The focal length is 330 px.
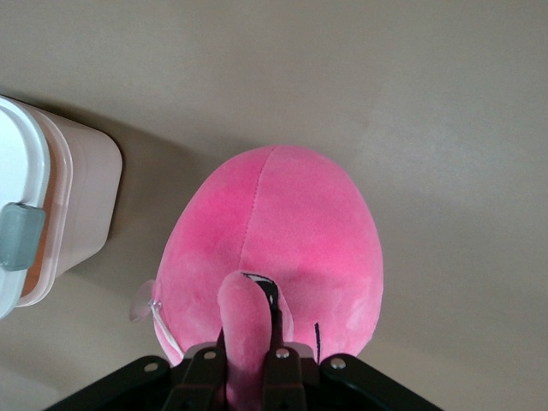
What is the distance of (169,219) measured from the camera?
1.609 feet

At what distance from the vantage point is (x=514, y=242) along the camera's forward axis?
0.410 metres

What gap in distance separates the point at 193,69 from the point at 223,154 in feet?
0.390

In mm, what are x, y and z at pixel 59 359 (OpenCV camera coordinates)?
(-384, 271, 582)

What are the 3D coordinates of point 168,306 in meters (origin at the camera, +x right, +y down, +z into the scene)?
(-0.057, 0.052, 0.174)

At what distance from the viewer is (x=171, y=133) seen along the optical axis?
46.4 cm

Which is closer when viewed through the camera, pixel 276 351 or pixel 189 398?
pixel 189 398

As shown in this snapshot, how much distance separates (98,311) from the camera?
547 millimetres

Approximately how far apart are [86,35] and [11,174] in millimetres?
252

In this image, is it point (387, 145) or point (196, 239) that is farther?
point (387, 145)

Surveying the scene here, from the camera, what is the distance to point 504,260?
416mm

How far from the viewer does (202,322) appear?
0.160m

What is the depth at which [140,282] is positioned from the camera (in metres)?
0.521

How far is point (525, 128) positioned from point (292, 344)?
1.340ft

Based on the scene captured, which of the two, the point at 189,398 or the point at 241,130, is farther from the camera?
the point at 241,130

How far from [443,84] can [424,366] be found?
37.7cm

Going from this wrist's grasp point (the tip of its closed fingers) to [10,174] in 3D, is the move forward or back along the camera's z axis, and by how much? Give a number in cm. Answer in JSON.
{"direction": "forward", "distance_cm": 15.5}

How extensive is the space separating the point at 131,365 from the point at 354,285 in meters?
0.119

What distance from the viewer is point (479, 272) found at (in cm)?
42.5

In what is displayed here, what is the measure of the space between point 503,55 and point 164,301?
0.438 metres

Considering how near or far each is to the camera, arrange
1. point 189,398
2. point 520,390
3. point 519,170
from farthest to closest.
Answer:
point 520,390, point 519,170, point 189,398

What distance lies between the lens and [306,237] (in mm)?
180

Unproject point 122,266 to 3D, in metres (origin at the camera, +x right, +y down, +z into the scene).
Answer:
(-0.242, 0.095, 0.521)

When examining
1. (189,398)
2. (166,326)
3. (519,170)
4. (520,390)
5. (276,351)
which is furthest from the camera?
(520,390)

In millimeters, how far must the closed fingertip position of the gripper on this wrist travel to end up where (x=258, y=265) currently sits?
31

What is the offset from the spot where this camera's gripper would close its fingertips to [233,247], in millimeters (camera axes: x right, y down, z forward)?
(-11, -39, 8)

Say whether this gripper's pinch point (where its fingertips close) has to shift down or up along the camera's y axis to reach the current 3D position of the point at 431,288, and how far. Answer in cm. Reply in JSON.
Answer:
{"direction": "down", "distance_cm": 4.9}
